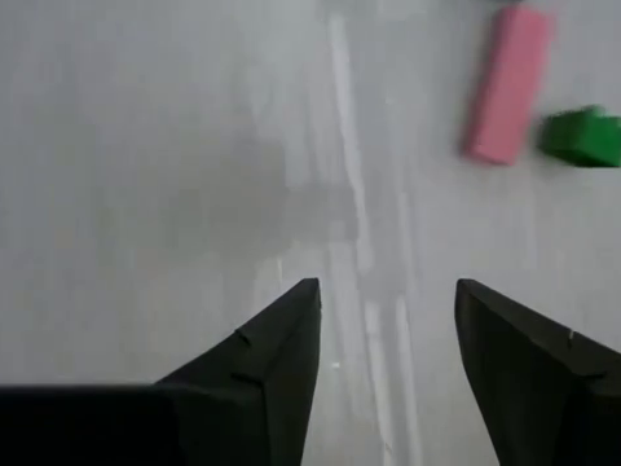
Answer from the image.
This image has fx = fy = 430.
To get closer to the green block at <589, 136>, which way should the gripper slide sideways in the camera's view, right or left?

right

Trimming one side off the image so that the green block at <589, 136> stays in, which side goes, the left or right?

left

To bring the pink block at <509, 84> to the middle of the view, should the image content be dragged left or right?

left

